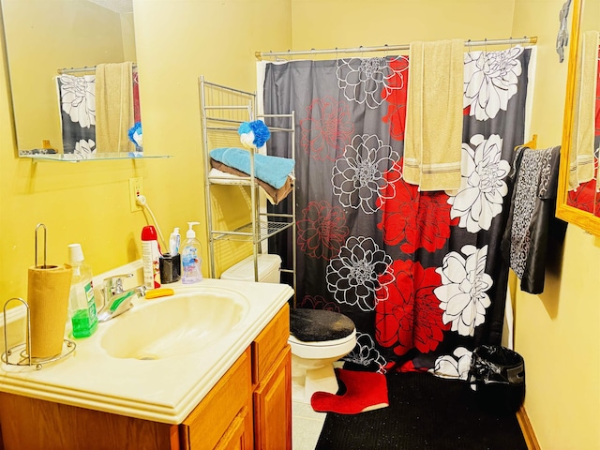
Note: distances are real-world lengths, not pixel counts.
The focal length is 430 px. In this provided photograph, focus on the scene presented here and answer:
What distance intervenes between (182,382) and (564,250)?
1.54 meters

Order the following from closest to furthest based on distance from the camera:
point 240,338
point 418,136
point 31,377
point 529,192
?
point 31,377 < point 240,338 < point 529,192 < point 418,136

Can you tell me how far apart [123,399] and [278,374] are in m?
0.66

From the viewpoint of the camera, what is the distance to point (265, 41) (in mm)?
2588

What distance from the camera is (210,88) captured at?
197cm

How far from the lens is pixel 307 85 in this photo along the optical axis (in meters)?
2.45

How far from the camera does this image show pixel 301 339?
6.90ft

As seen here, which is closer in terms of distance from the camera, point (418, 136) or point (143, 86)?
point (143, 86)

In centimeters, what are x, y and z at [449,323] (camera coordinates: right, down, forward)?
(87, 58, 250)

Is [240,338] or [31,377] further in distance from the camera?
[240,338]

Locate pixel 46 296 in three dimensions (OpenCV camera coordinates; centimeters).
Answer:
(-55, 16, 94)

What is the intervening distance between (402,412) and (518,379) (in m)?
0.59

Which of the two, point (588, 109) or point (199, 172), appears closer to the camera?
point (588, 109)

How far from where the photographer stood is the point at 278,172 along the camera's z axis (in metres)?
1.97

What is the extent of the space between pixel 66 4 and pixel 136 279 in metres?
0.86

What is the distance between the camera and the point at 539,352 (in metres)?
1.92

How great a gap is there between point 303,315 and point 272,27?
5.77 ft

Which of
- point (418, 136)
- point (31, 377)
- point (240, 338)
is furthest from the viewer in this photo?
point (418, 136)

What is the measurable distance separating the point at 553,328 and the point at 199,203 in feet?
5.23

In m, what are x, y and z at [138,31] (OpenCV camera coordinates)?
(-0.56, -0.67, 1.49)

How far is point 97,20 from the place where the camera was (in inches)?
51.6

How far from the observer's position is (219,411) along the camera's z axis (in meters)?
1.00

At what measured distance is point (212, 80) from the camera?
1.99m
